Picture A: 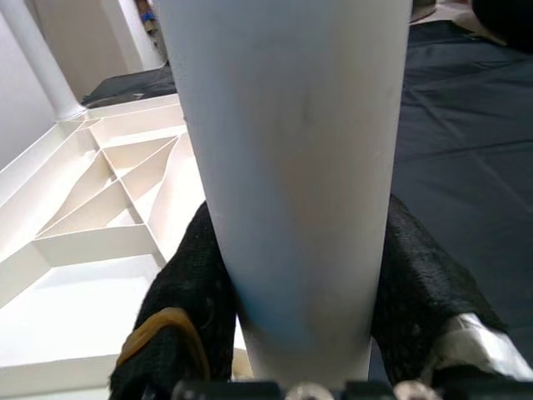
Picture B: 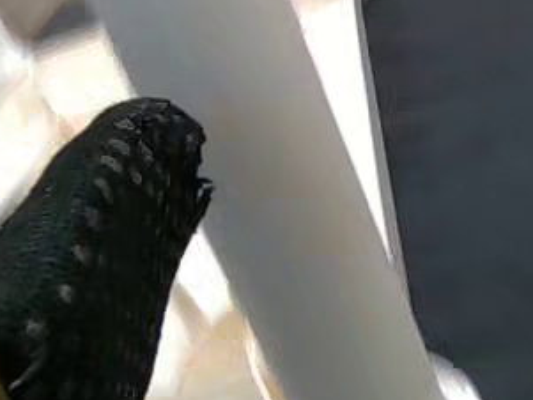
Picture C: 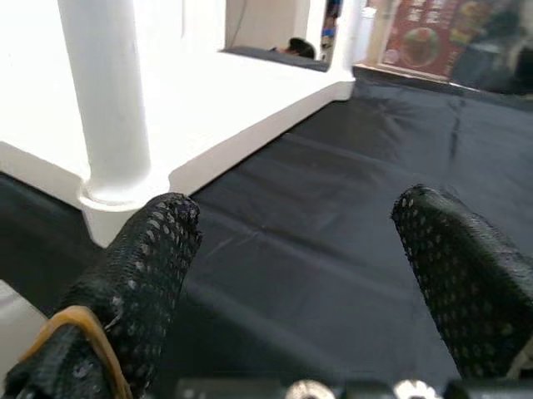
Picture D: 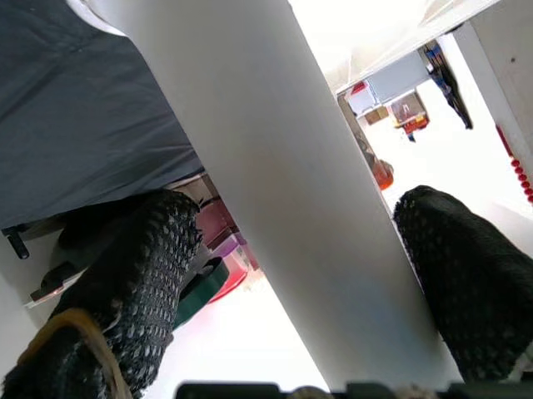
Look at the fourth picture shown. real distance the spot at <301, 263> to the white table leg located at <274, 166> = 2.4 centimeters
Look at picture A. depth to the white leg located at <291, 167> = 5.1 centimeters
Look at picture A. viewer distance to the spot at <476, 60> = 55.6 centimeters
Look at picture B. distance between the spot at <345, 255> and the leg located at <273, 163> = 2.4 centimeters
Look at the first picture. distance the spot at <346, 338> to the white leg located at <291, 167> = 3.9 centimeters
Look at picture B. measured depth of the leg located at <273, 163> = 12.4 centimeters
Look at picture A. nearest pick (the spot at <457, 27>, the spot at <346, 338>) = the spot at <346, 338>
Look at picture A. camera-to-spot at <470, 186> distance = 30.5 centimeters
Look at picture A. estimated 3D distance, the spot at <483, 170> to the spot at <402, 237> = 31.4 centimeters
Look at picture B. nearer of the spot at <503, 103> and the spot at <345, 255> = the spot at <345, 255>
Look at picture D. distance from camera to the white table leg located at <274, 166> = 8.0 centimeters
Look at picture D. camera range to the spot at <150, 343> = 6.8 centimeters
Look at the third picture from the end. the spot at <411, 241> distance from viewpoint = 31.6 centimeters
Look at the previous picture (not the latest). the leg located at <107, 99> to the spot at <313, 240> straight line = 15.8 centimeters
